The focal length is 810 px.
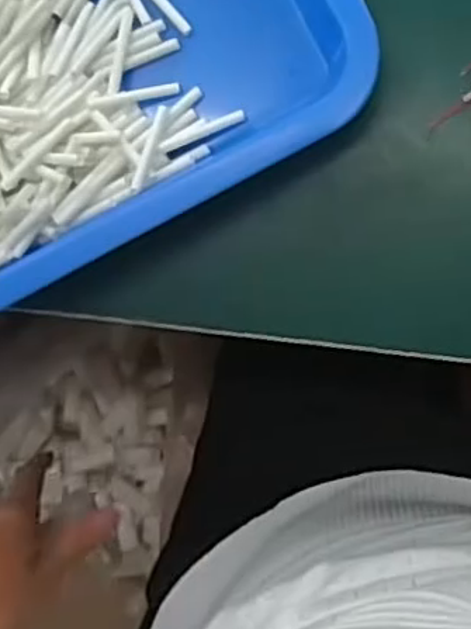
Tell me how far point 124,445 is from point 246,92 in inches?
24.16

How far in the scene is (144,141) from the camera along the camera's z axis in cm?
35.7

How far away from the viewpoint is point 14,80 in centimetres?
36.2

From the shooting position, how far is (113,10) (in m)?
0.366

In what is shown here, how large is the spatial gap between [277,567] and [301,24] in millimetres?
279

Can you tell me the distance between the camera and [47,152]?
1.183ft

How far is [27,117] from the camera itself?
0.359m

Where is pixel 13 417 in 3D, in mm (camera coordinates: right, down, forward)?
(-239, 106, 962)

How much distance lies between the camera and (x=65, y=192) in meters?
0.364

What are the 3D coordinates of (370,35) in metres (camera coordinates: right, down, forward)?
(0.055, -0.115, 0.320)

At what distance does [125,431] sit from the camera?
917 mm

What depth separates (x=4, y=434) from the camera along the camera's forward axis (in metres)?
0.964

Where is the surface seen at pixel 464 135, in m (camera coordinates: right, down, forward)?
(0.100, -0.078, 0.342)

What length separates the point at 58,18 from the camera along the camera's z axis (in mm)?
372
